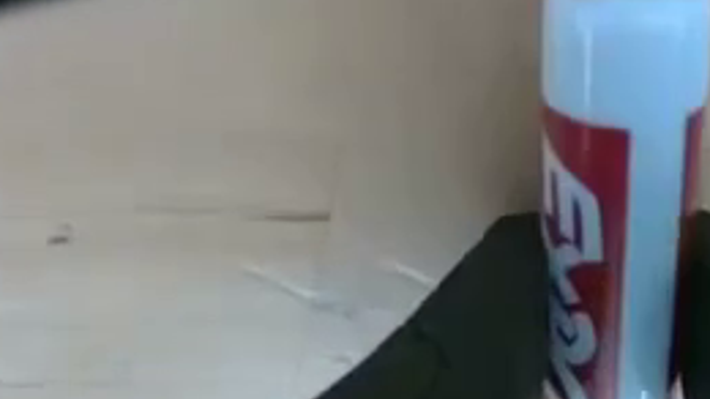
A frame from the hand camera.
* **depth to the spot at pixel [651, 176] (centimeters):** 7.9
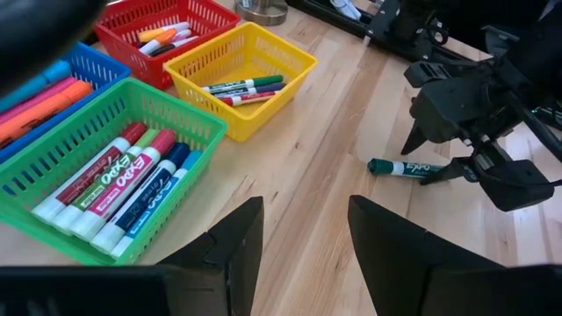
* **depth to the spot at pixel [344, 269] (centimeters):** 26.4
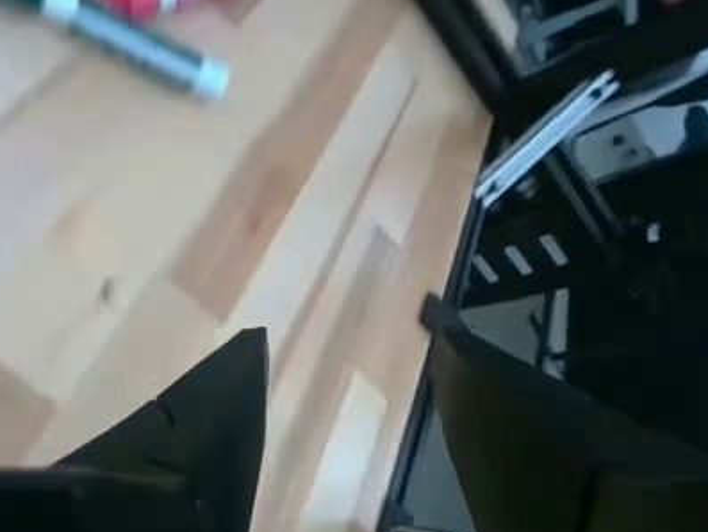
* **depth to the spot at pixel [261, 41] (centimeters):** 34.9
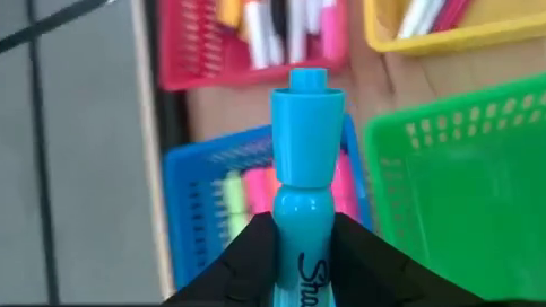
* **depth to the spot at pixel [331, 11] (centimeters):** 22.6
